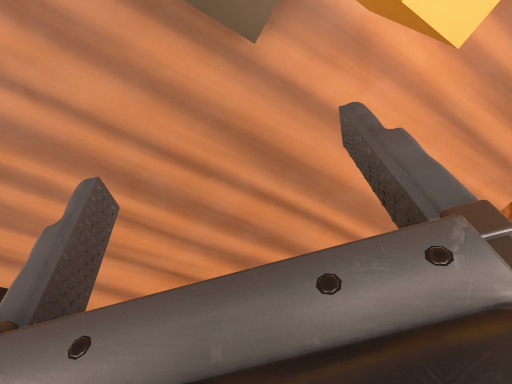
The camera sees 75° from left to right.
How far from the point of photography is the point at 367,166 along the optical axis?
0.401 ft

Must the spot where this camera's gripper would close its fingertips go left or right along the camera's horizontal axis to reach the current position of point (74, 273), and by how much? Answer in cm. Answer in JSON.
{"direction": "left", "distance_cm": 4.8}

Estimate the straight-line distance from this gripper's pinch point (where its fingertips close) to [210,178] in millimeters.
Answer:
168

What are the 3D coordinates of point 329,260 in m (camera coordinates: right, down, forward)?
(0.015, 0.014, 0.066)

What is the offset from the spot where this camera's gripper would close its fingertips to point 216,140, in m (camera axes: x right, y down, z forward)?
(-0.020, -0.031, 0.142)

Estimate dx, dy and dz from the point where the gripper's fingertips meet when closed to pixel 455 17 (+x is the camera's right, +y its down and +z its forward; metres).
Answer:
(0.056, -0.021, -0.085)

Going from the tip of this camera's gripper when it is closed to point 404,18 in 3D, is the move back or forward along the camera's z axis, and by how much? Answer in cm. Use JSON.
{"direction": "back", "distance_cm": 7.2}

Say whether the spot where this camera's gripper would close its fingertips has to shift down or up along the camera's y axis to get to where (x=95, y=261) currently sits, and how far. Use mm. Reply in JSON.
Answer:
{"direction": "down", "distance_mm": 42}

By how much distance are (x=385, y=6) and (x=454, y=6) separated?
0.77 inches

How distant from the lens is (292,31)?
0.249 metres

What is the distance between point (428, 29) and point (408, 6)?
1.1 cm

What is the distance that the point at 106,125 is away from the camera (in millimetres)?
276

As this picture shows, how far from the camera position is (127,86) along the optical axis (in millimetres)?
259

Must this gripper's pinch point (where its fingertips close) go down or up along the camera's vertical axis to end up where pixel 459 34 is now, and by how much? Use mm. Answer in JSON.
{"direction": "up", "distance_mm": 19}

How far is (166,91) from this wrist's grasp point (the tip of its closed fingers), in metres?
0.141

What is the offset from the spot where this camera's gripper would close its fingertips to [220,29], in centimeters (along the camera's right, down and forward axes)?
(-1.0, -10.4, 8.9)

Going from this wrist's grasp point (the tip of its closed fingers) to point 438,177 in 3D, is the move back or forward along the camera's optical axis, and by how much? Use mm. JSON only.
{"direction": "back", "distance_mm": 59}

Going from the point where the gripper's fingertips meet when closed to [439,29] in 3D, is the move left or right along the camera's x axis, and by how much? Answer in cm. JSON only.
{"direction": "right", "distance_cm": 5.4}

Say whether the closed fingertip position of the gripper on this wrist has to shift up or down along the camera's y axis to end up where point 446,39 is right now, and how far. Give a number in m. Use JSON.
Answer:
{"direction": "up", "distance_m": 0.018}
